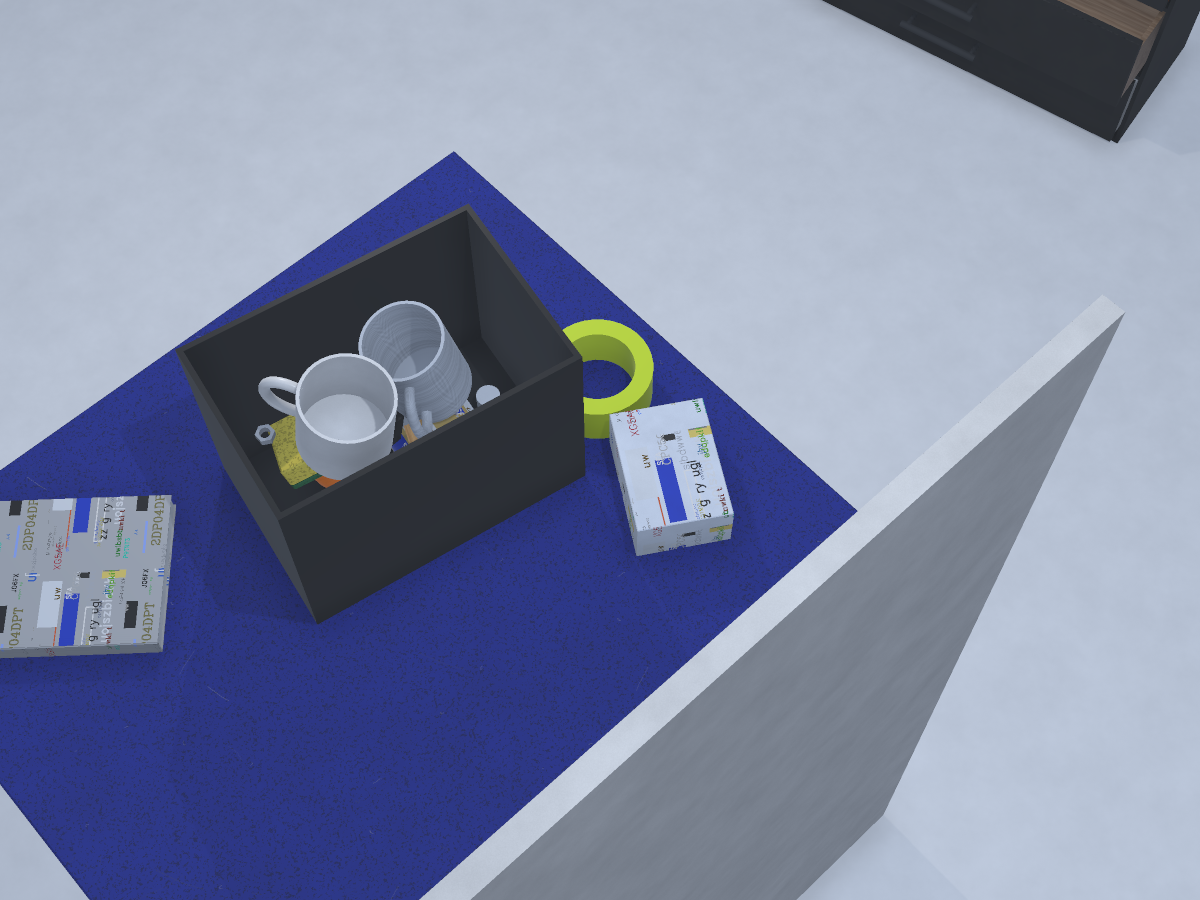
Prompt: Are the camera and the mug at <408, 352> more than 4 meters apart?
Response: no

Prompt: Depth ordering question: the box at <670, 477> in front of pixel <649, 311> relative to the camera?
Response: yes

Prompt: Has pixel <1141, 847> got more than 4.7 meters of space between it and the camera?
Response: no

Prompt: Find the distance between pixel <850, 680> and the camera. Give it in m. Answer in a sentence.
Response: The depth is 1.36 meters.

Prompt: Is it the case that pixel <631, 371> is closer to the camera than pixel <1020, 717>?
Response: yes

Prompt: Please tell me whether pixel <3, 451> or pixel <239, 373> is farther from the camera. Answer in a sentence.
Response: I think pixel <3, 451>.

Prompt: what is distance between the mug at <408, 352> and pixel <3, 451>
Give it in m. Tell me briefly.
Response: Estimated: 1.08 meters.

